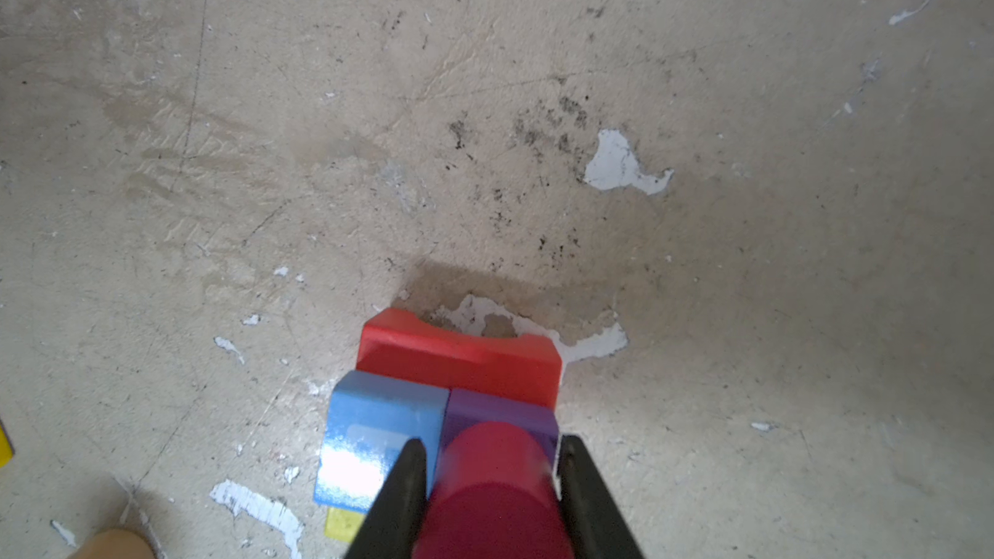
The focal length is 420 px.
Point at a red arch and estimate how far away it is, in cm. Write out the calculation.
Location: (458, 357)
Opposite edges: (361, 335), (561, 376)
Apparent span = √((561 − 361)² + (376 − 335)²) = 204 px
Real span ≈ 6.0 cm
Depth = focal length × real span ÷ apparent span = 420 × 6.0 ÷ 204 = 12.4 cm
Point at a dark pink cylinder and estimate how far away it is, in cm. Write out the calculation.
Location: (494, 514)
Opposite edges: (427, 509), (559, 509)
Apparent span = 559 − 427 = 132 px
Real span ≈ 2.3 cm
Depth = focal length × real span ÷ apparent span = 420 × 2.3 ÷ 132 = 7.3 cm
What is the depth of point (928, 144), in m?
0.150
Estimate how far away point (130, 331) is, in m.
0.155
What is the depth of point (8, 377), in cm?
15.5
